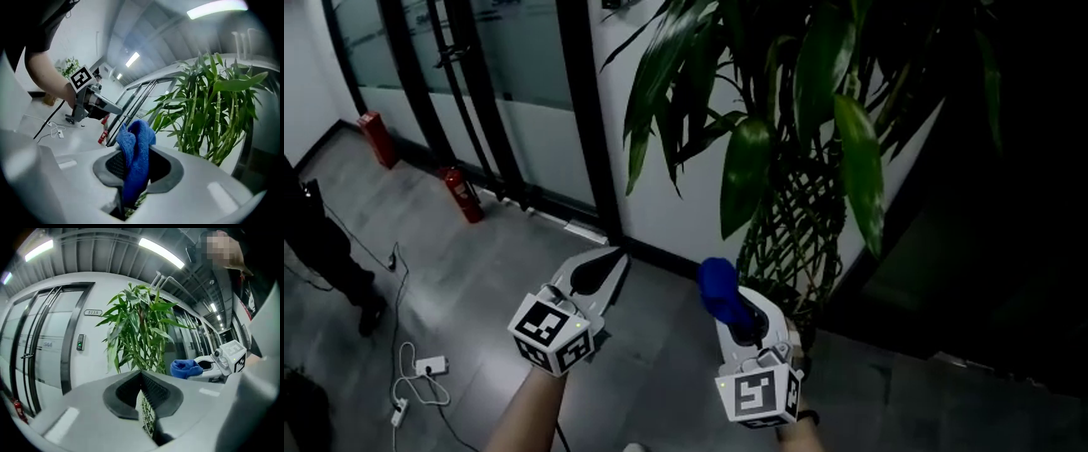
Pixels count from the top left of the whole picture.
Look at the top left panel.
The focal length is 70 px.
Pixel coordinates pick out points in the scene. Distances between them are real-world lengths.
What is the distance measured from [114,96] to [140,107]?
161.18 inches

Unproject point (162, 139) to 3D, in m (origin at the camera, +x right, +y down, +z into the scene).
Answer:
(0.276, 0.355, 0.763)

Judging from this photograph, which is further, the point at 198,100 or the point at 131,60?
the point at 131,60

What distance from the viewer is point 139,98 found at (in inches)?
80.31

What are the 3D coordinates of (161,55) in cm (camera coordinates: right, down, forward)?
(75.1, -192.6, 182.9)

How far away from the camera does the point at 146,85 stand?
2.427 meters

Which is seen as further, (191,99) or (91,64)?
(91,64)

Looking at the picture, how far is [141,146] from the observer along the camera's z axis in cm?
8.4

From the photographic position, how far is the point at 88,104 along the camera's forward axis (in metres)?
0.169

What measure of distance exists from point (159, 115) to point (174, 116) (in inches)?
4.62

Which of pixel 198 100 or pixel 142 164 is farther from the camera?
pixel 198 100

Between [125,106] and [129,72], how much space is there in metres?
2.599

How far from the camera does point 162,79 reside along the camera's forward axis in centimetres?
176.6

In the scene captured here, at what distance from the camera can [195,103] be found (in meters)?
0.232

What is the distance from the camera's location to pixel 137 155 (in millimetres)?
80

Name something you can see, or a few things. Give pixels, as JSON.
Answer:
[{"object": "blue cloth", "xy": [135, 162]}]

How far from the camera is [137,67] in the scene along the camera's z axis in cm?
304.8

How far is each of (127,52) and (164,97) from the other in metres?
3.355
